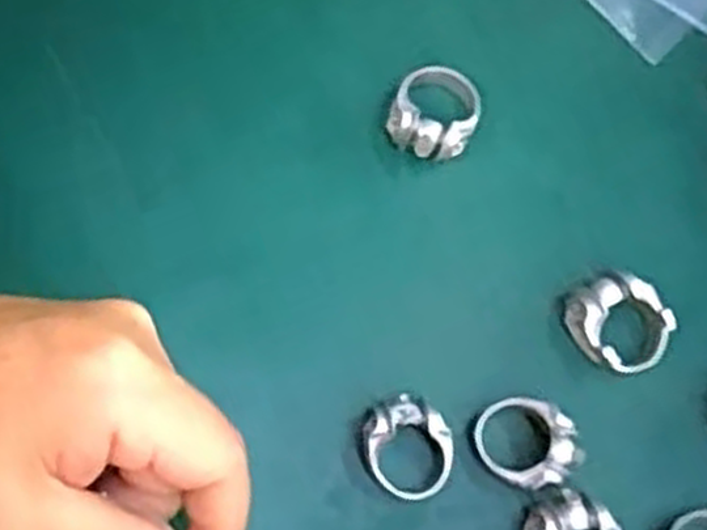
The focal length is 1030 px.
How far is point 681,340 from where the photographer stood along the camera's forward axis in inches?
13.62

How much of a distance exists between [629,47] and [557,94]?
0.03 metres

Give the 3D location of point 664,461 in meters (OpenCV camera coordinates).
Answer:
(0.091, 0.058, 0.336)

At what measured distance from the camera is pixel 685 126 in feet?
1.19

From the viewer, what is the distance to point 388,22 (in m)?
0.36

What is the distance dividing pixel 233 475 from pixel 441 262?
0.11 meters

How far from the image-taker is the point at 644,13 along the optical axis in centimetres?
37.0

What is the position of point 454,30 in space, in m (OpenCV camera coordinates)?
(0.034, -0.081, 0.360)

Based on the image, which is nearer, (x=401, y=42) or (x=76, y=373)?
(x=76, y=373)

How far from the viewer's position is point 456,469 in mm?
326

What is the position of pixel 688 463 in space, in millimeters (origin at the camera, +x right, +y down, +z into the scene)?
(97, 59, 336)

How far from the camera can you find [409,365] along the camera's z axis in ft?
1.10

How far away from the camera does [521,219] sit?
34.9cm

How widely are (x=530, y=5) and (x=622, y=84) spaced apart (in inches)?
1.58

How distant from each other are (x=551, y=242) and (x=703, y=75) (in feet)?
0.26

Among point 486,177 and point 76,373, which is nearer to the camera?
point 76,373

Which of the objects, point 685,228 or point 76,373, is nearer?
point 76,373

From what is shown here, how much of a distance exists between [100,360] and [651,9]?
23.1 cm

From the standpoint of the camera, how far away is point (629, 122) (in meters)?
0.36

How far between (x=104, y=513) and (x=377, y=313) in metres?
0.12

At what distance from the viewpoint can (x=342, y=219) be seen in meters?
0.34
